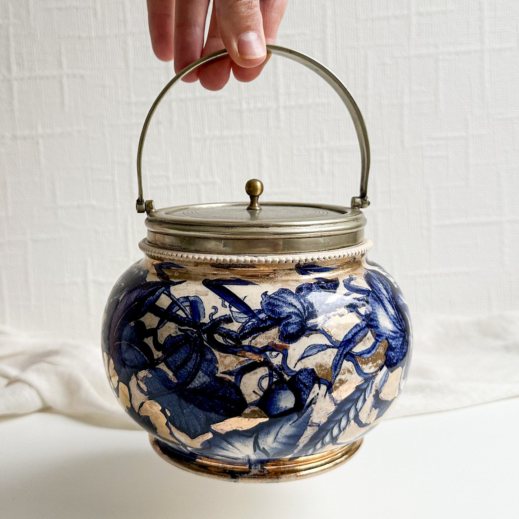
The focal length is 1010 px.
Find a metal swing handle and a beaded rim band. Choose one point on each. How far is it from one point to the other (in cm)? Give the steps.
Metal swing handle: pixel (304, 61), depth ~ 51.3 cm
Beaded rim band: pixel (253, 259), depth ~ 47.3 cm
Offset in the image plane ~ 10.3 cm
Depth offset = 51.3 - 47.3 = 4.0 cm
Total distance = sqrt(offset in the image plane**2 + depth offset**2) = sqrt(10.3**2 + 4.0**2) = 11.0 cm
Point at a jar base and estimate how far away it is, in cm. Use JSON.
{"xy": [258, 468], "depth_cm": 48.9}
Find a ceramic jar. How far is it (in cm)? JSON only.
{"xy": [258, 329], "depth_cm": 46.2}
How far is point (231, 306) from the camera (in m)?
0.467
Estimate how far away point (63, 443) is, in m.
0.632
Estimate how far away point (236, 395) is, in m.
0.461
